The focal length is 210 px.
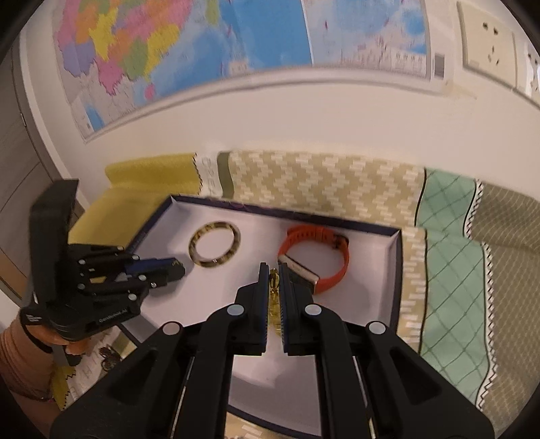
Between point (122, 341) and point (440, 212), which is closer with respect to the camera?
point (122, 341)

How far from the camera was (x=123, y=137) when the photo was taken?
0.38 m

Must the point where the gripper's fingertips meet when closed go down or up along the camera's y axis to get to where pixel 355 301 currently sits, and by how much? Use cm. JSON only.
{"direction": "down", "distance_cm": 3.7}

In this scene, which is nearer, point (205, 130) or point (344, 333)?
point (344, 333)

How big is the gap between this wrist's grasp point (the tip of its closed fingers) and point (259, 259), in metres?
0.08

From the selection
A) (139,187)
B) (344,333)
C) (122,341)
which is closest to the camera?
(344,333)

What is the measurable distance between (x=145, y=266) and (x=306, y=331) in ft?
0.55

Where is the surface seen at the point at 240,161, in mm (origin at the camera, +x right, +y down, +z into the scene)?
(-45, -81, 290)

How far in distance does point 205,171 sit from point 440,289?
0.36 m

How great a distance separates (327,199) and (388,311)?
17.2 centimetres

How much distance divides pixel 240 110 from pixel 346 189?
17.7 centimetres

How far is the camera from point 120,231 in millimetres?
298

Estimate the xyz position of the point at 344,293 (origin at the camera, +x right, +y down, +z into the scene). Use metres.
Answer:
(0.064, 0.068, 0.167)

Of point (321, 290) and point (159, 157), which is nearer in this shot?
point (321, 290)

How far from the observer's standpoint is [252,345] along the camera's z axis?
0.215 ft

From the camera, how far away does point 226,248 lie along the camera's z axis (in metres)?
0.23

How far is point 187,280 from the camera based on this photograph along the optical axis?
0.21 meters

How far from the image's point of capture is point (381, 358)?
0.158 feet

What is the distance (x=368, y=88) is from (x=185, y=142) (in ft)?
0.99

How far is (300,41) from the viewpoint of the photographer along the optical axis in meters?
0.16

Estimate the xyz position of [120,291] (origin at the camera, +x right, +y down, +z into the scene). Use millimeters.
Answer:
(-121, 59, 126)

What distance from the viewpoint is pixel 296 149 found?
26.8cm

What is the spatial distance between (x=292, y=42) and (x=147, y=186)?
39.3 centimetres

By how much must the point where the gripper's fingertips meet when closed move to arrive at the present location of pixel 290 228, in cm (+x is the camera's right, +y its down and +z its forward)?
(1.7, -2.5, 8.3)

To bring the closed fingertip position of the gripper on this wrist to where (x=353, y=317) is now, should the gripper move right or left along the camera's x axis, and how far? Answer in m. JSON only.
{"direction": "right", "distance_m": 0.067}

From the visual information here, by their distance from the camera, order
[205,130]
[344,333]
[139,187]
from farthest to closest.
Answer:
[139,187] → [205,130] → [344,333]

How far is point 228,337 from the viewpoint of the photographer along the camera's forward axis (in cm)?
6.4
